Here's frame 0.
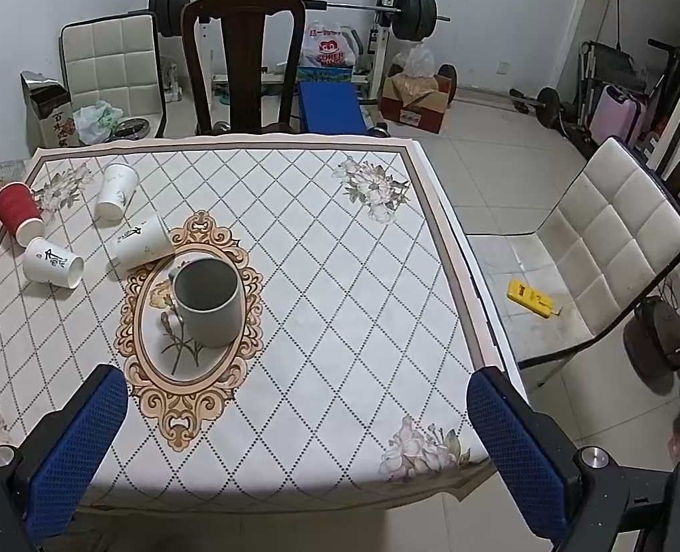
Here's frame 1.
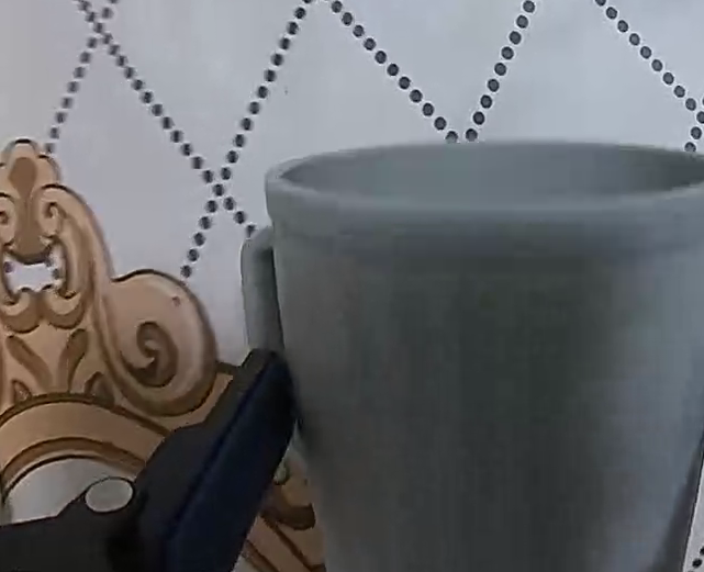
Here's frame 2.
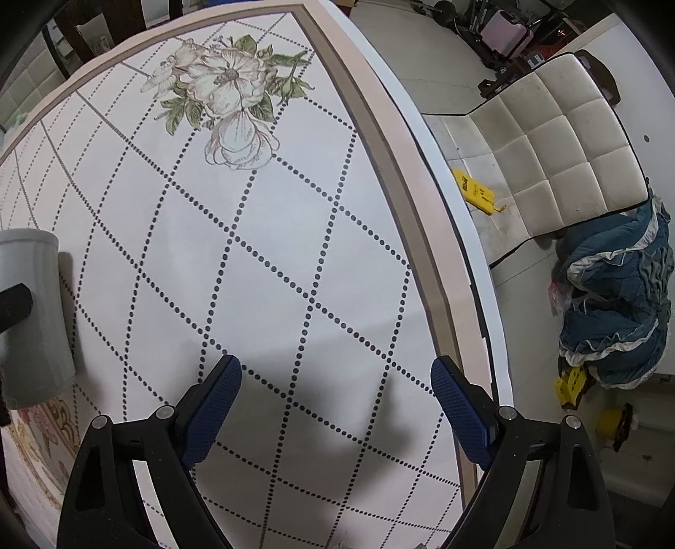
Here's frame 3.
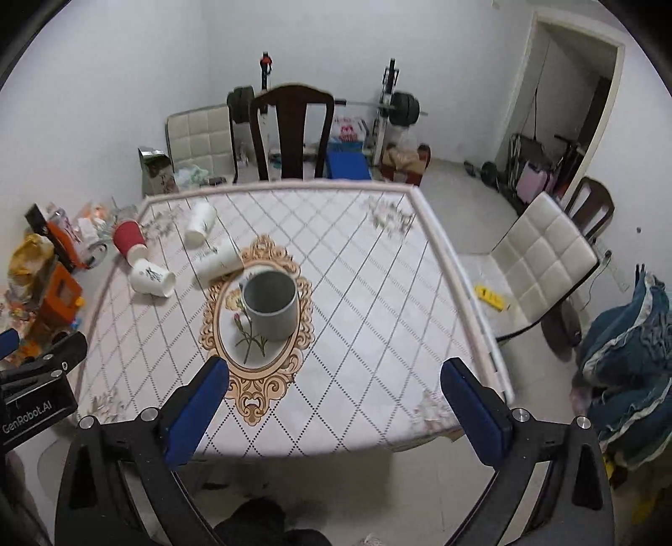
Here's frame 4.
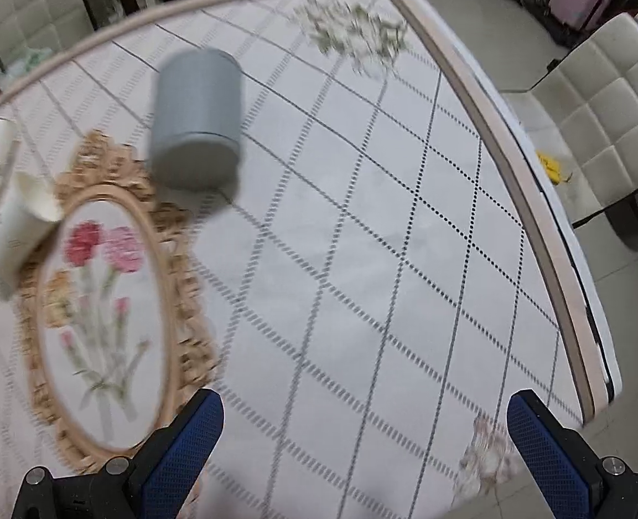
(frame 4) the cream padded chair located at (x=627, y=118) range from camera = 492 mm
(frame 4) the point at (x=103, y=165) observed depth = 281 mm
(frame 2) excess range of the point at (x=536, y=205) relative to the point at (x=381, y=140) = 327 mm
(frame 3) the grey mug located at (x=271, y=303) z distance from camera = 417 mm
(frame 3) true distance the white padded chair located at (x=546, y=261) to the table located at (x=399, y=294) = 726 mm
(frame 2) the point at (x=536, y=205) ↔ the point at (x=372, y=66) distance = 579 mm
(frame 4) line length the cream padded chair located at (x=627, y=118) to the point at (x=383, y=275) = 771 mm
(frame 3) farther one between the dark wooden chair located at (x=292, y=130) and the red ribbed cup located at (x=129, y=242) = The dark wooden chair
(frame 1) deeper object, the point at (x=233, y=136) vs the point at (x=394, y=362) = The point at (x=233, y=136)
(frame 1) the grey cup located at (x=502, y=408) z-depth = 85 mm
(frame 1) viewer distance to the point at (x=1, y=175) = 193 mm
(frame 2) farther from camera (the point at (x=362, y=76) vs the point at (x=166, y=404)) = The point at (x=362, y=76)
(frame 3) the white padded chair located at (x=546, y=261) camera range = 735 mm
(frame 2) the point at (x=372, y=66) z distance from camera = 167 mm
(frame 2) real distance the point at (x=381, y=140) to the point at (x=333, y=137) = 36 mm
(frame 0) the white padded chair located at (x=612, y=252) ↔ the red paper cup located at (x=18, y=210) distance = 1312 mm
